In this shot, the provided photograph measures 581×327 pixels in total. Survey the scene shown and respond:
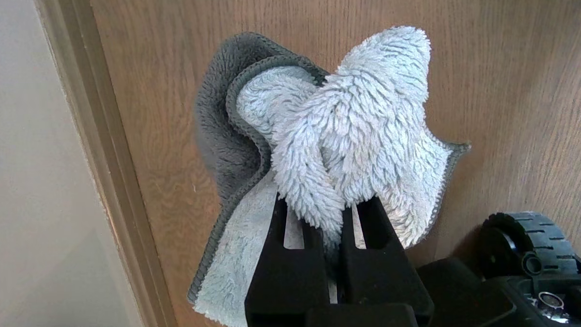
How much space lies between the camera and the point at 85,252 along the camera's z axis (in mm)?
408

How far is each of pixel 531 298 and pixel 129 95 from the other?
57.0 cm

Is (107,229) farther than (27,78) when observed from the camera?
Yes

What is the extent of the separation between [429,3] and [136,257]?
1.838ft

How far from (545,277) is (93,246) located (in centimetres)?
56.7

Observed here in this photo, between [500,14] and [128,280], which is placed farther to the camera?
[128,280]

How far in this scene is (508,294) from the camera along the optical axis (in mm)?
334

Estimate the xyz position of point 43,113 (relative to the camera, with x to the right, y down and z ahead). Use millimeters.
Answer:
(-267, -54, 343)

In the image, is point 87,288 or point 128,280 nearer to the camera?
point 87,288

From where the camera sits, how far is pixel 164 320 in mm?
586

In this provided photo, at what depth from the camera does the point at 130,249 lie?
487 mm

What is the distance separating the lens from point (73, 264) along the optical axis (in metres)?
0.387

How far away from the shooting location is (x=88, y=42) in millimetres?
396

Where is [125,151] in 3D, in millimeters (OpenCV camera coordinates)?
(-245, -17, 469)

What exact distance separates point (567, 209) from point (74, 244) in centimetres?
75.0

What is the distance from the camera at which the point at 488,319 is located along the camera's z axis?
0.329 meters

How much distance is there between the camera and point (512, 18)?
408 mm
